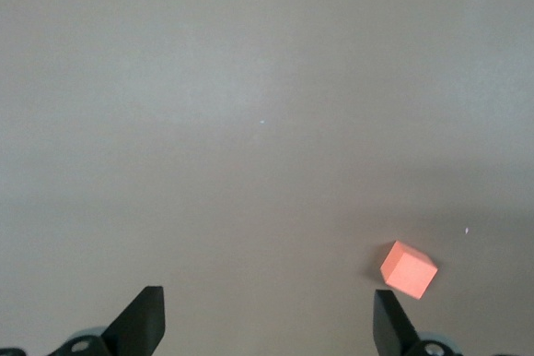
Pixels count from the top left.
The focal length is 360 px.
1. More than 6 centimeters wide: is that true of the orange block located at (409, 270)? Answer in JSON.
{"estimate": true}
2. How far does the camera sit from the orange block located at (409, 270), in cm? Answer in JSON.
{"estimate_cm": 58.4}
